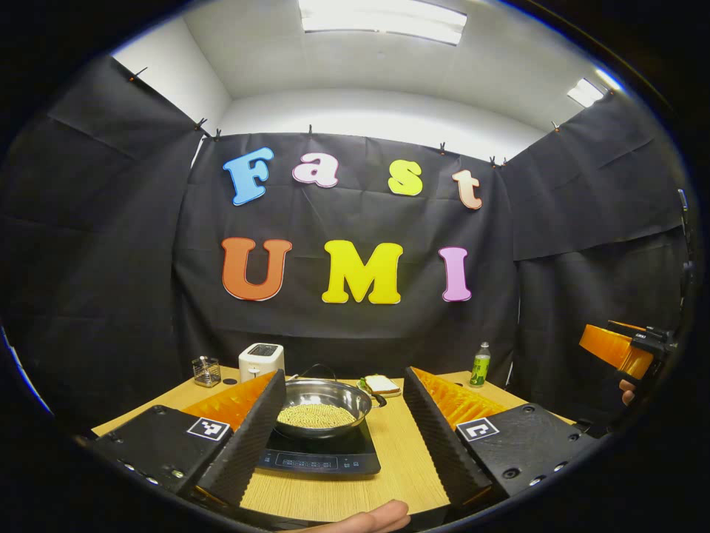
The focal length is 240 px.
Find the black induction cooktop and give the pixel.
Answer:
(321,455)

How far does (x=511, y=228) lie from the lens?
48.13 inches

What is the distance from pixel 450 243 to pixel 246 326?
109.7 centimetres

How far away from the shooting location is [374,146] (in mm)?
1189

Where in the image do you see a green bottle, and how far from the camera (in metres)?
(480, 365), 0.746 metres

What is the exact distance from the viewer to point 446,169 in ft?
4.10

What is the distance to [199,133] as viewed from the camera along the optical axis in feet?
2.96

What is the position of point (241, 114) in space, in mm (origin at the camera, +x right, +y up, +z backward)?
(-1023, 1580, -1540)

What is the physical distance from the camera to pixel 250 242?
39.12 inches

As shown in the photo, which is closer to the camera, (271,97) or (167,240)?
(167,240)

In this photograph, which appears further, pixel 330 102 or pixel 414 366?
pixel 330 102

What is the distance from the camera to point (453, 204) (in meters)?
1.21

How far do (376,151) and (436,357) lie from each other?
1297mm

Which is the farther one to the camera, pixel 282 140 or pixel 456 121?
pixel 456 121

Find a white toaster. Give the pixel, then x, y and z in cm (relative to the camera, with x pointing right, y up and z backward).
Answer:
[261, 360], at (-28.3, -32.4, -62.4)

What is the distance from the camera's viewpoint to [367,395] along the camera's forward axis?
0.49m

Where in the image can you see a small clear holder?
(206,371)

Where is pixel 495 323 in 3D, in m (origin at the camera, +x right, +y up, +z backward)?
(0.789, -0.361, -1.126)

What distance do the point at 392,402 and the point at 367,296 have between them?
0.54 meters

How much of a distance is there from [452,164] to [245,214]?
48.63 inches

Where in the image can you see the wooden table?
[398,474]

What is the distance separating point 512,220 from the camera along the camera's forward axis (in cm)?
122.1
